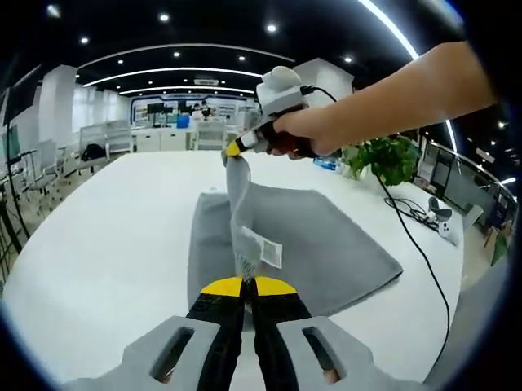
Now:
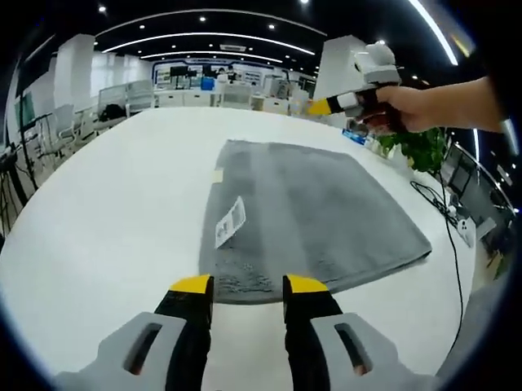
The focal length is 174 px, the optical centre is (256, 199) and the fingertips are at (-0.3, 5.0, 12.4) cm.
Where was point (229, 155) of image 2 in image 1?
[202, 208]
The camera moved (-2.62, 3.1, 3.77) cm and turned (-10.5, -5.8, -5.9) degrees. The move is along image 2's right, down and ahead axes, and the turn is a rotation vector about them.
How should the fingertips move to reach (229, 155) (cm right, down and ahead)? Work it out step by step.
In image 1: (202, 208)
Lens distortion: too large to triangulate
Depth by eye ≈ 33.5 cm
Right of the camera ≈ -5.3 cm
Down from the camera ≈ -8.7 cm
From the fingertips = (right, down, depth) − fingertips = (-5.3, -8.7, 33.5) − (-0.3, 5.0, 12.4) = (-5.0, -13.7, 21.1) cm
If I closed now, would that point be between the fingertips? no
